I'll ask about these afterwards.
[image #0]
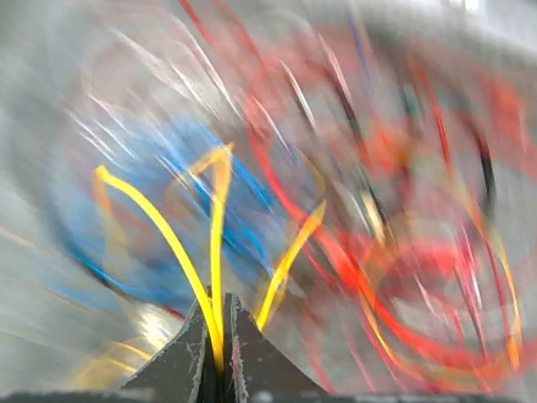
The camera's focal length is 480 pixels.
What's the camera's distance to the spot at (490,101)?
407 millimeters

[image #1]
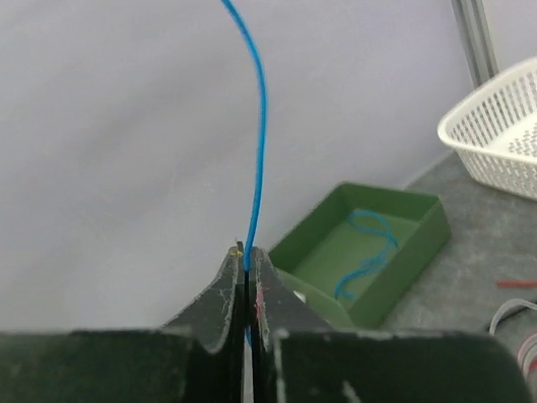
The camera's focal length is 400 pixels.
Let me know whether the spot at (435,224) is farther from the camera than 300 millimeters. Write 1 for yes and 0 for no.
1

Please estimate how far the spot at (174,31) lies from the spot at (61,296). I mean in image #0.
250 millimeters

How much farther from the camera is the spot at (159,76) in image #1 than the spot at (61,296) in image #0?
192 millimeters

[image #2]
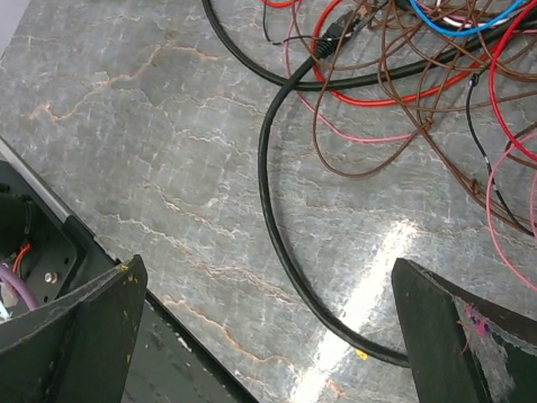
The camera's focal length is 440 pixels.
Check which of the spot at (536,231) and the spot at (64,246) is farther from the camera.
the spot at (64,246)

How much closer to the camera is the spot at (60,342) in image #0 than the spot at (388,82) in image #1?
333 millimeters

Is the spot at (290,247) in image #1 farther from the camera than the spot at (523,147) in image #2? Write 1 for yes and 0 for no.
1

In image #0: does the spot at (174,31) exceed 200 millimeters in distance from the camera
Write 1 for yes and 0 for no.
1

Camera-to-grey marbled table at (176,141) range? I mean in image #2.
360 millimeters

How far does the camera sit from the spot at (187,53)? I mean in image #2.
376 millimeters

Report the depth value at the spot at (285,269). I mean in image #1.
602 millimeters

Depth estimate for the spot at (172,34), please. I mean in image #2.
391 millimeters

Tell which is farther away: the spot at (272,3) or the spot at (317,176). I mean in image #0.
the spot at (272,3)

